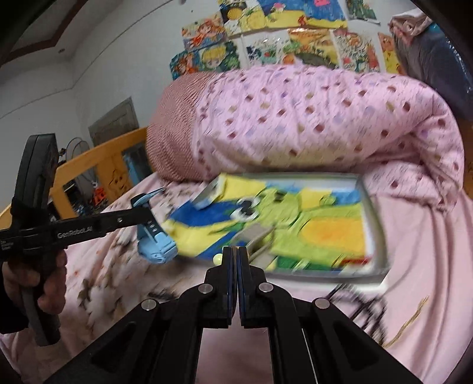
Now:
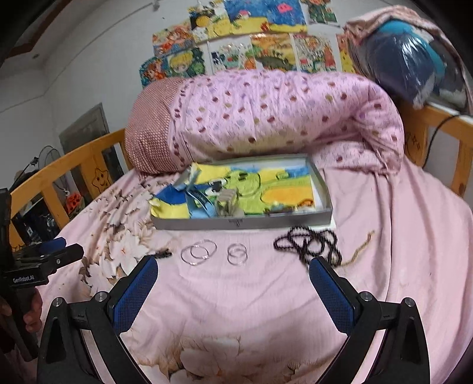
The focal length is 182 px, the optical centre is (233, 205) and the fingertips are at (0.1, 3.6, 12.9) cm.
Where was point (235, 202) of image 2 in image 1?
[267, 240]
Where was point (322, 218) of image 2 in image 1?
[375, 279]
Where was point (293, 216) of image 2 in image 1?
[341, 278]
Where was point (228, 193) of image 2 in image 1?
[258, 230]
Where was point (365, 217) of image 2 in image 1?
[421, 274]
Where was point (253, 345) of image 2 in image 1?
out of view
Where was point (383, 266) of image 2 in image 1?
[425, 356]
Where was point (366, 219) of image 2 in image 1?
[422, 277]
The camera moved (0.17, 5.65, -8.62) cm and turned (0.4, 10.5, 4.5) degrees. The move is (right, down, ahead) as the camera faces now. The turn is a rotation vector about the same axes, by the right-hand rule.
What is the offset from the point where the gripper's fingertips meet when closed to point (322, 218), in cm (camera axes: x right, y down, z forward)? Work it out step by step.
Match in image 1: (375, 279)
Lens distortion: too large to triangulate
Depth ≈ 27.2 cm
Right of the camera ≈ 14.7 cm
Down from the camera ≈ 2.1 cm
Offset = (right, down, depth) − fingertips = (14.7, 2.1, 27.2) − (0.1, 3.6, 12.9) = (14.6, -1.5, 14.3) cm
If I closed now, would that point be between the fingertips? no
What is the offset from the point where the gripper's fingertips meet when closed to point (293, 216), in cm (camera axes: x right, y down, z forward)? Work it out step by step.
Match in image 1: (341, 278)
Lens distortion: too large to triangulate
Depth ≈ 27.8 cm
Right of the camera ≈ 9.6 cm
Down from the camera ≈ 1.7 cm
Offset = (right, down, depth) − fingertips = (9.6, 1.7, 27.8) − (0.1, 3.6, 12.9) = (9.5, -1.9, 14.9) cm
If I closed now, would that point be between the fingertips? no
